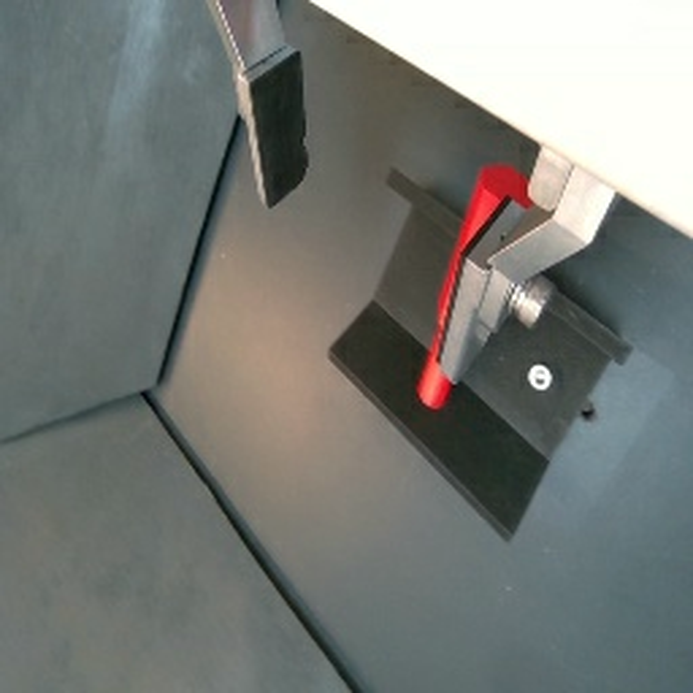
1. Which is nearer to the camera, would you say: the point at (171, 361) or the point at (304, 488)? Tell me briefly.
It's the point at (304, 488).
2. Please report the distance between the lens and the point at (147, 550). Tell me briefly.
Looks like 32.5 centimeters.
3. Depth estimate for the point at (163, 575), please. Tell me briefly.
31.7 centimeters.
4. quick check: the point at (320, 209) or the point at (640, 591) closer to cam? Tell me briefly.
It looks like the point at (640, 591) is nearer.
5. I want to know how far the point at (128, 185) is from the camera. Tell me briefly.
Roughly 31.2 centimeters.
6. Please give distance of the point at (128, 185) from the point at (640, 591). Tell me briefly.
About 36.9 centimeters.
